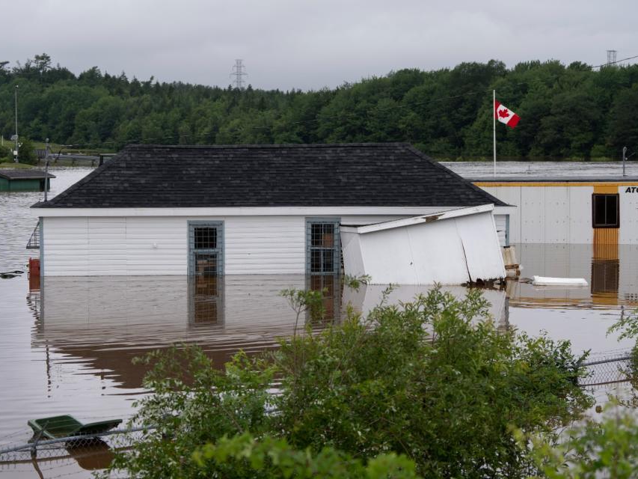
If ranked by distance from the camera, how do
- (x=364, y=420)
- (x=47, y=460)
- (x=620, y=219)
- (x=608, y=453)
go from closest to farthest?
(x=608, y=453)
(x=364, y=420)
(x=47, y=460)
(x=620, y=219)

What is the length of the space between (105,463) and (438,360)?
502 cm

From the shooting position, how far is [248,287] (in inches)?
1063

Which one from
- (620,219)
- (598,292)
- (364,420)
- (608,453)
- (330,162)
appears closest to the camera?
(608,453)

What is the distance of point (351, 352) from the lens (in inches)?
352

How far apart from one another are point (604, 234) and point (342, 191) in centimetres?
1231

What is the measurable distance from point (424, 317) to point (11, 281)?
22119mm

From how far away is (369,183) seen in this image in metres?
30.3

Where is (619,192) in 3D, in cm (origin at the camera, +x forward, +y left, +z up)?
(3636, -1101, 171)

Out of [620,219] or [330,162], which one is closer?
[330,162]

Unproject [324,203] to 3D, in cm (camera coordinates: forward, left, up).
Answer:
(2931, -15, 105)

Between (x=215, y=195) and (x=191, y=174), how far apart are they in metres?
1.44

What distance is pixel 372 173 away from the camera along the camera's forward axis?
101 ft

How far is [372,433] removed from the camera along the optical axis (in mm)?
8516

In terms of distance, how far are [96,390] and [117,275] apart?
13405 millimetres

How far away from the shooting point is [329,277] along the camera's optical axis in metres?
28.9

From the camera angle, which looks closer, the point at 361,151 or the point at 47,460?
the point at 47,460

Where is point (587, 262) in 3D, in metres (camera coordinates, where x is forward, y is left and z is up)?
(32.64, -8.83, -0.75)

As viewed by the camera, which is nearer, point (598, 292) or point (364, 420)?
point (364, 420)

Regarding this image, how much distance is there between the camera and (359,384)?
8454 millimetres

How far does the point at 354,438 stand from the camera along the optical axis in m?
8.45

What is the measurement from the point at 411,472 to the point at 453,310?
14.1 feet

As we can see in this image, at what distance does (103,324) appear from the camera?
70.8ft
